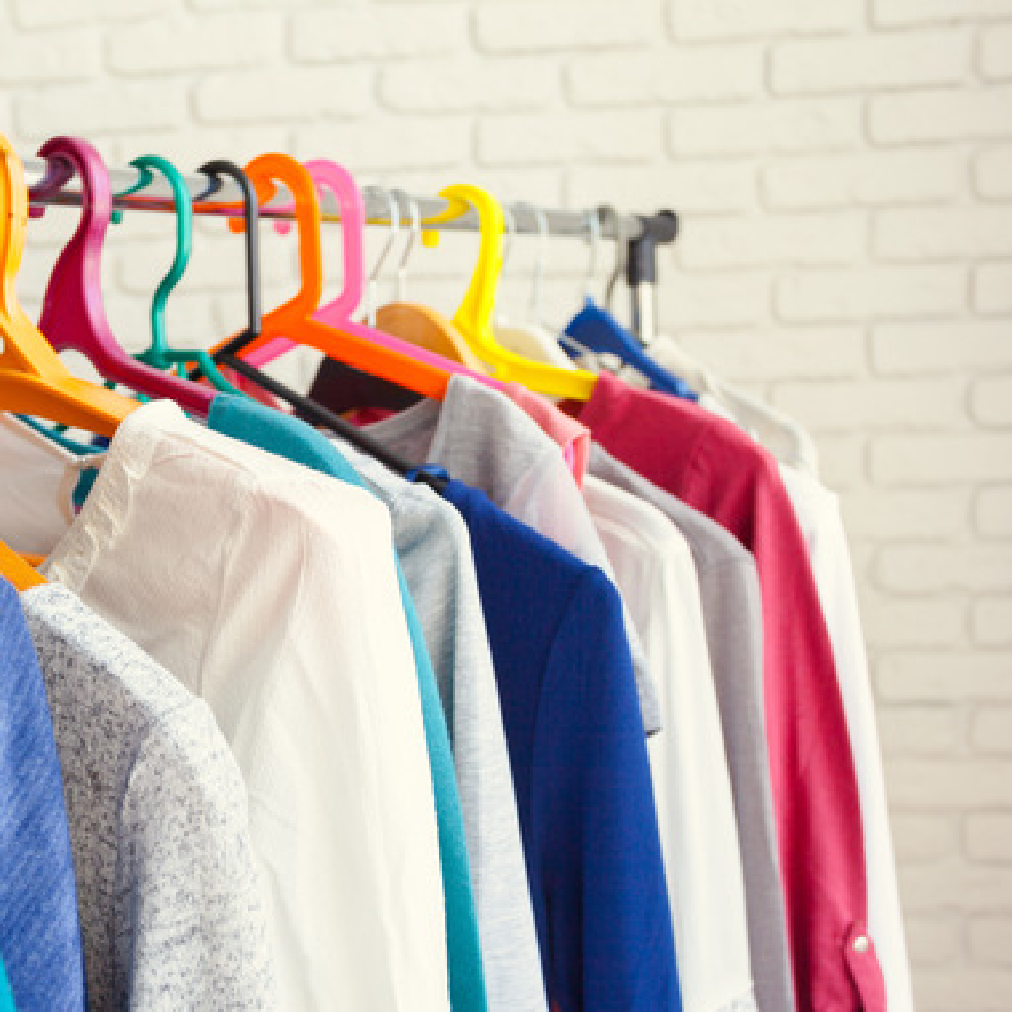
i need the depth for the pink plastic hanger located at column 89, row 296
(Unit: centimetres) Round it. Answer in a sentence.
The photo places the pink plastic hanger located at column 89, row 296 at a depth of 163 cm.

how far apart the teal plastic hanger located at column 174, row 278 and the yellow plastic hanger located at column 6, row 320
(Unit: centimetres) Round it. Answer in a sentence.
From the teal plastic hanger located at column 174, row 278 to the yellow plastic hanger located at column 6, row 320 it is 21 cm.

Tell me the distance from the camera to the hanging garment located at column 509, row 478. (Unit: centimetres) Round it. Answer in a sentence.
From the viewpoint of this photo, the hanging garment located at column 509, row 478 is 167 cm away.

